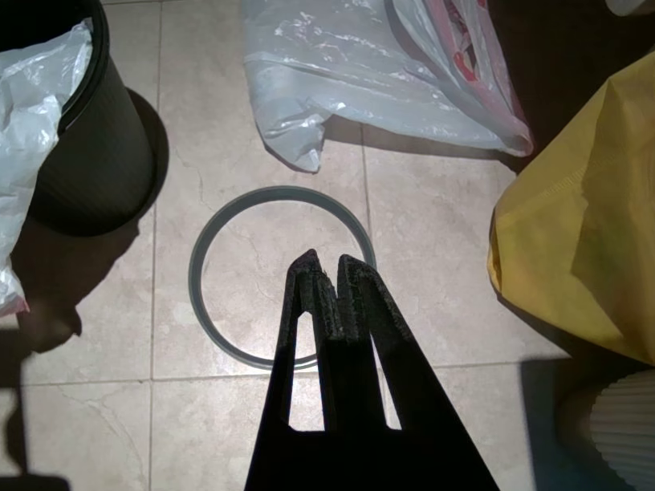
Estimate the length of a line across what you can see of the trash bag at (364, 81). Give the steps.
True size ≈ 34.1 cm
Edges: (249, 87), (507, 74)
Size in pixels = √((507 - 249)² + (87 - 74)²) = 258 px
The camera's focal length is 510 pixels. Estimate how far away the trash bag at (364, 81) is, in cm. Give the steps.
Depth = focal length · true size / size in pixels = 510 · 34.1 / 258 = 67.4 cm
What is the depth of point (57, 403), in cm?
66.4
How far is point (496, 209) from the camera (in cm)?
68.4
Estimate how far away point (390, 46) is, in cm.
69.9
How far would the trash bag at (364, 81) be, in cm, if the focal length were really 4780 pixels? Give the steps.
Depth = focal length · true size / size in pixels = 4780 · 34.1 / 258 = 631.8 cm
